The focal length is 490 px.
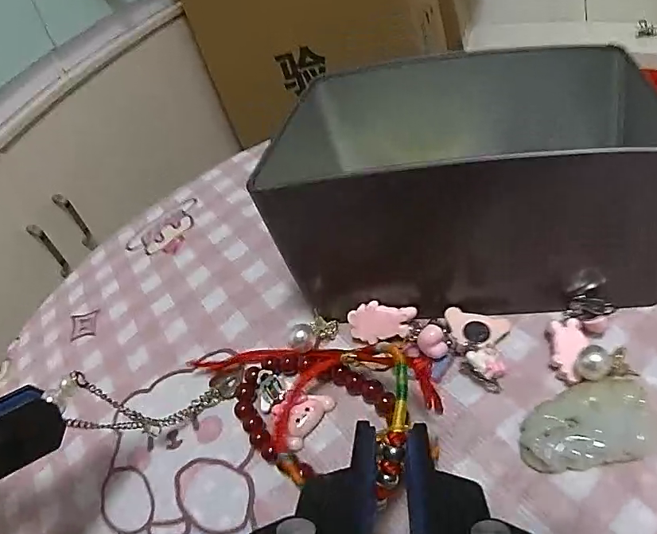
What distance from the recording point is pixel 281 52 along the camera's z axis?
0.896 m

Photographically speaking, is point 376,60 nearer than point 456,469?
No

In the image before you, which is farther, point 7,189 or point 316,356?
point 7,189

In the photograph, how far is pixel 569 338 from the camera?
0.492 ft

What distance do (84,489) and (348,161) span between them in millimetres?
198

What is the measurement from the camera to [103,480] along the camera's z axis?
17.7 centimetres

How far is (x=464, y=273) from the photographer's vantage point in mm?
165

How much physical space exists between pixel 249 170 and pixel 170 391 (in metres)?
0.167

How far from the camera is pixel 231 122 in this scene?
3.467ft

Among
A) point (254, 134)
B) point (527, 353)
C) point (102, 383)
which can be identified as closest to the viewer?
point (527, 353)

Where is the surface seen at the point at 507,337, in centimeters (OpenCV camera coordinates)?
(6.4, 2.5, 16.7)

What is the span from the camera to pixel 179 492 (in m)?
0.163

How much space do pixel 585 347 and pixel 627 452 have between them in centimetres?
3.9

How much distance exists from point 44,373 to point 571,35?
4.631ft

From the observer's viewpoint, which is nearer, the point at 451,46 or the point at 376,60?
the point at 376,60

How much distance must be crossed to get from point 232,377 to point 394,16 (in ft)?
2.575

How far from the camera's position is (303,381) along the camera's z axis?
17.4cm

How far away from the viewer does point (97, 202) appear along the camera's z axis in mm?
766

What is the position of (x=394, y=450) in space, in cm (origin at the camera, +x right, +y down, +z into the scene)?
(1.9, 5.5, 14.1)

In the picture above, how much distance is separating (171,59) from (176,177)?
24.6 cm

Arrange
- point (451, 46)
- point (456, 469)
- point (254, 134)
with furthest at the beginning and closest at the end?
point (451, 46)
point (254, 134)
point (456, 469)

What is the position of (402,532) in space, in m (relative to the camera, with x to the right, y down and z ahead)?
(0.020, 0.078, 0.129)

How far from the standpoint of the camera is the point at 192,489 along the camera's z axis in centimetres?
16.2
